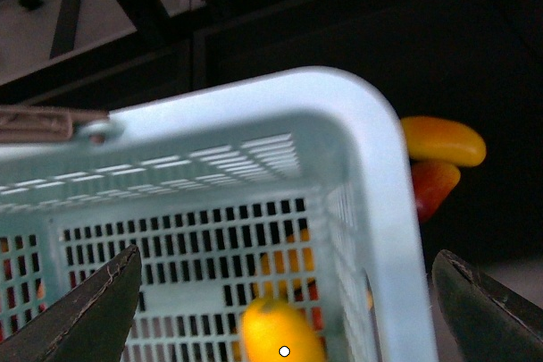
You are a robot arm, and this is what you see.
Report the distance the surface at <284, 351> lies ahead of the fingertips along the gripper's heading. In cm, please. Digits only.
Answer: 10.7
